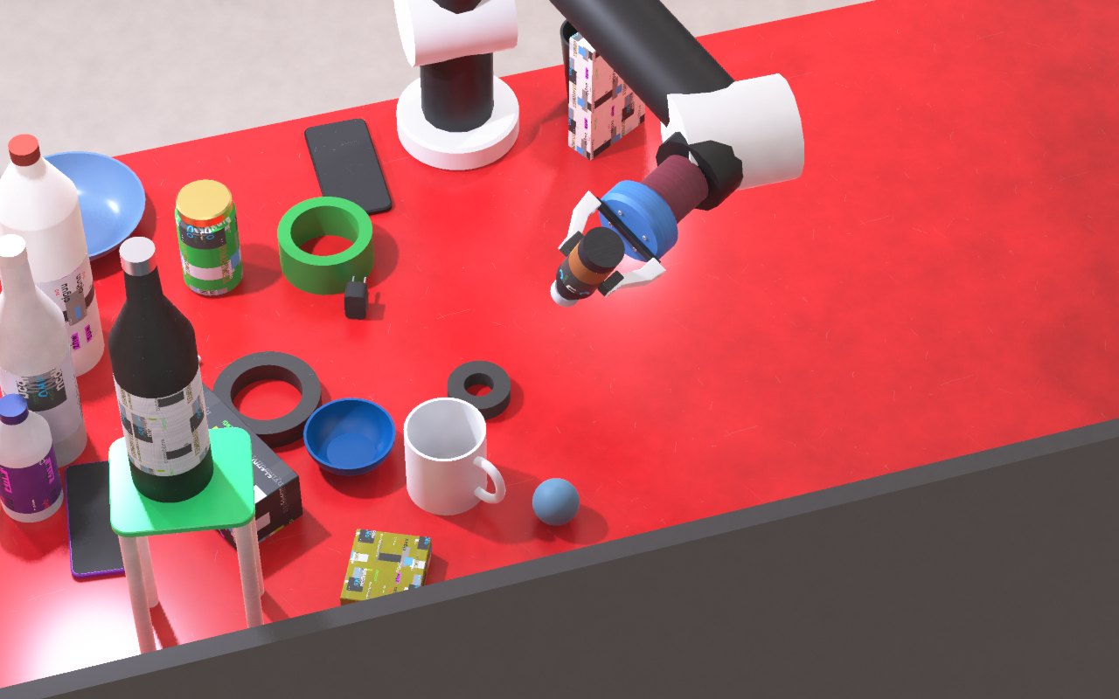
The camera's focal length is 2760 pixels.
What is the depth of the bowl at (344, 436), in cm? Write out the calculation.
True size ~ 9.5 cm
Endpoints: (303, 436), (394, 436)
Apparent size = 394 - 303 = 91 px
Depth = focal length * true size / apparent size = 2760 * 9.5 / 91 = 288.1 cm
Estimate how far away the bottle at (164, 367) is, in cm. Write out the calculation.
True size ~ 7.5 cm
Endpoints: (113, 375), (199, 363)
Apparent size = sqrt((199 - 113)**2 + (375 - 363)**2) = 87 px
Depth = focal length * true size / apparent size = 2760 * 7.5 / 87 = 237.9 cm
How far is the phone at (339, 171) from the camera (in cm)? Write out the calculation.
True size ~ 7.3 cm
Endpoints: (318, 179), (378, 159)
Apparent size = sqrt((378 - 318)**2 + (179 - 159)**2) = 63 px
Depth = focal length * true size / apparent size = 2760 * 7.3 / 63 = 319.8 cm
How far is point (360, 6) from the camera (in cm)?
470.0
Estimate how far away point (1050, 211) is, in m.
3.13
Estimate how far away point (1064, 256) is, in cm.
308.0
